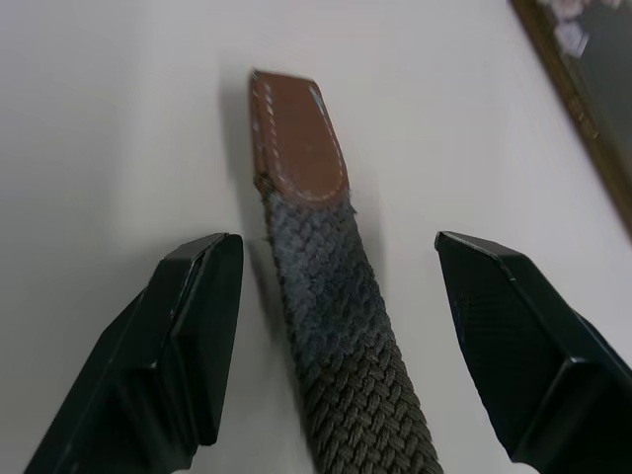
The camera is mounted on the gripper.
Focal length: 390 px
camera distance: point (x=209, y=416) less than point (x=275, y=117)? Yes.
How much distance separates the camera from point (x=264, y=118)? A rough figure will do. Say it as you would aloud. Ten centimetres.
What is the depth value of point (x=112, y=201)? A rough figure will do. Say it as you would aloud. Nine centimetres.
